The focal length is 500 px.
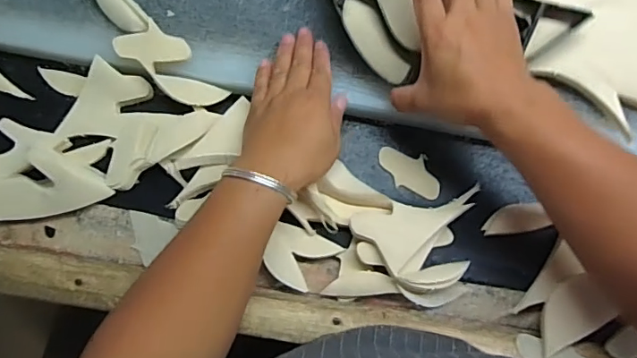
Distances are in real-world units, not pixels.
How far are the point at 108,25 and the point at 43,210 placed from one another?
195mm

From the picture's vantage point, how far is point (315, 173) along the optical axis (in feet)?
1.391

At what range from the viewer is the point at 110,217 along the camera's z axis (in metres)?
0.485

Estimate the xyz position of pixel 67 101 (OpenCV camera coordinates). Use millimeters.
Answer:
(-262, -81, 522)

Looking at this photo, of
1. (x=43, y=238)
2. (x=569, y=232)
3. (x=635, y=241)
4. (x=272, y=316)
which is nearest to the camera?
(x=635, y=241)

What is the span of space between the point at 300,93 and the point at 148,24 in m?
0.167

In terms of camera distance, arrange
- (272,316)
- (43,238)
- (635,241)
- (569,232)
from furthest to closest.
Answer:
(43,238) → (272,316) → (569,232) → (635,241)

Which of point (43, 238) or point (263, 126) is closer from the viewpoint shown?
point (263, 126)

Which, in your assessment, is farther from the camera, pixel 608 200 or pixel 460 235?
pixel 460 235

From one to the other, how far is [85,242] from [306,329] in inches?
9.10

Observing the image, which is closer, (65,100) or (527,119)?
(527,119)

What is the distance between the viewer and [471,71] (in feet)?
1.283

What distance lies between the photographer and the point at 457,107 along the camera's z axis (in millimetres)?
404

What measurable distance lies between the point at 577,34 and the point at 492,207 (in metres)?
0.176

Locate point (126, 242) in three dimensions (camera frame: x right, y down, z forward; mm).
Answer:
(-184, 60, 478)

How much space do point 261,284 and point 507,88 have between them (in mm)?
274

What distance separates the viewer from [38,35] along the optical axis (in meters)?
0.495

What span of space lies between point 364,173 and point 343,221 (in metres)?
0.074

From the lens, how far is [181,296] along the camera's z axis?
13.61 inches

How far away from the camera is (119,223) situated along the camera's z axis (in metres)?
0.483

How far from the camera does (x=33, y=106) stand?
52.3 cm

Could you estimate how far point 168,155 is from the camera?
0.480 metres

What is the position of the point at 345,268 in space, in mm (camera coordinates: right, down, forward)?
(25, 84, 466)
